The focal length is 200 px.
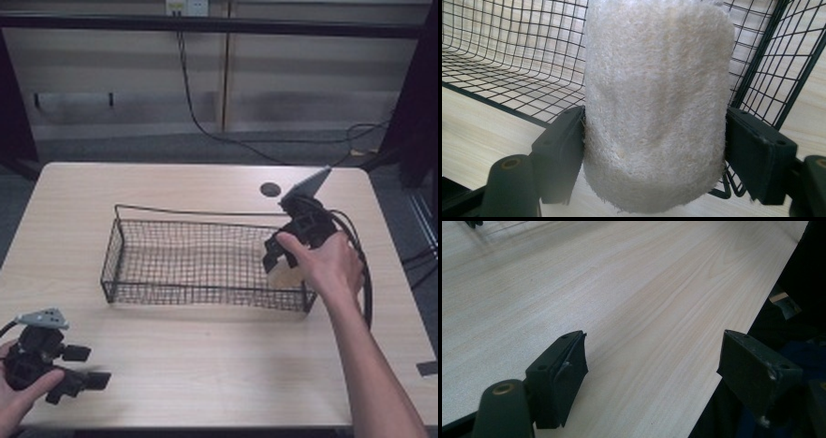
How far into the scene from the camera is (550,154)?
65 mm

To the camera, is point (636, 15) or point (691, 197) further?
point (691, 197)

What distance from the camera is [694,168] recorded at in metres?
0.077

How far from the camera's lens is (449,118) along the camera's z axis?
0.931 feet

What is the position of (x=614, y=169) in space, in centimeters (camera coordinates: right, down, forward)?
(-0.7, 2.3, 7.7)

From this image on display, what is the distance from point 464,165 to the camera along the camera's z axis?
298 mm

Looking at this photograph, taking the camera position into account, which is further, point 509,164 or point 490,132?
point 490,132

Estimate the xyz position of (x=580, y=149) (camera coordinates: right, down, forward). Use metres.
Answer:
(-0.023, 0.017, 0.087)

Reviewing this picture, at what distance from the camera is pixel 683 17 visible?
60 millimetres

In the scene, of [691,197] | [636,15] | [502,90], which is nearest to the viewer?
[636,15]

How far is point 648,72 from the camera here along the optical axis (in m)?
0.065

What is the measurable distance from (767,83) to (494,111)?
30.5 cm

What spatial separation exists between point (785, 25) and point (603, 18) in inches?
6.40

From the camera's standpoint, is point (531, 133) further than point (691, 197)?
Yes

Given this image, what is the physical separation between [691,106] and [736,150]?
0.105 ft

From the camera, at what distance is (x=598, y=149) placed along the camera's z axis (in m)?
0.080

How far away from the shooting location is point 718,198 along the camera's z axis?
207 millimetres

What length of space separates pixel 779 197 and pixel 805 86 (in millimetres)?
142

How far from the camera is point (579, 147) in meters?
0.085

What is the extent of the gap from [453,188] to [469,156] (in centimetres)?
26.0

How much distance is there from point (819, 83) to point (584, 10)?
0.216 metres

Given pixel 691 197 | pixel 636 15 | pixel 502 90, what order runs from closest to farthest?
pixel 636 15, pixel 691 197, pixel 502 90

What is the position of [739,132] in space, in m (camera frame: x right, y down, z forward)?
(0.042, 0.010, 0.081)
